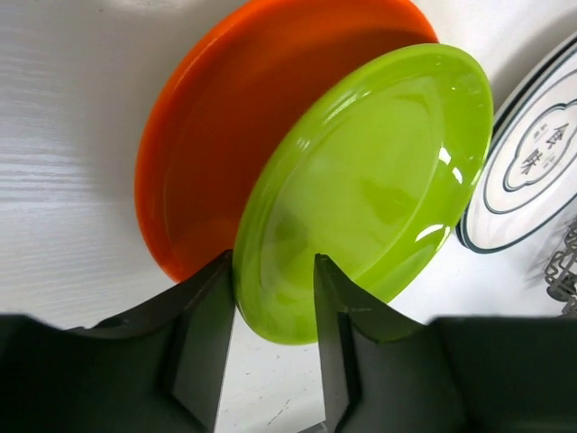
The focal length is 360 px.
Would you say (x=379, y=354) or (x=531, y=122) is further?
(x=531, y=122)

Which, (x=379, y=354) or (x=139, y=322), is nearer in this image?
(x=379, y=354)

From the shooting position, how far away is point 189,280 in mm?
107

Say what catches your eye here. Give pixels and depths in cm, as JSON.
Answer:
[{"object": "orange plate", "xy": [207, 135], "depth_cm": 13.3}]

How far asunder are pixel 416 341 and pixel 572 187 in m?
0.364

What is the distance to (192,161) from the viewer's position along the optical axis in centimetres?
13.5

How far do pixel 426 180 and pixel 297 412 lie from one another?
29.1 centimetres

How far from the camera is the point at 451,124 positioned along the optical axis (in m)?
0.173

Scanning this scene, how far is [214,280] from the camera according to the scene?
4.22 inches

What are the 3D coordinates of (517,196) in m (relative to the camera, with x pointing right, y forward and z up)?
(0.188, 0.289, 0.019)

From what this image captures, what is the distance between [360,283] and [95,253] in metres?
0.139

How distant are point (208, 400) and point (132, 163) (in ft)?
0.300

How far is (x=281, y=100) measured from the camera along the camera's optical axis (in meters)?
0.140

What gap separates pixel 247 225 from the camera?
0.121 m

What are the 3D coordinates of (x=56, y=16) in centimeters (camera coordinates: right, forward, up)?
(-6.8, 10.3, 6.0)

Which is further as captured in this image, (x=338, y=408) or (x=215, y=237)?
(x=215, y=237)

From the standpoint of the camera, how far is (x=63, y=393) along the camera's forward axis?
1.61 inches

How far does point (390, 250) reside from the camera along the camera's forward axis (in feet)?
0.691
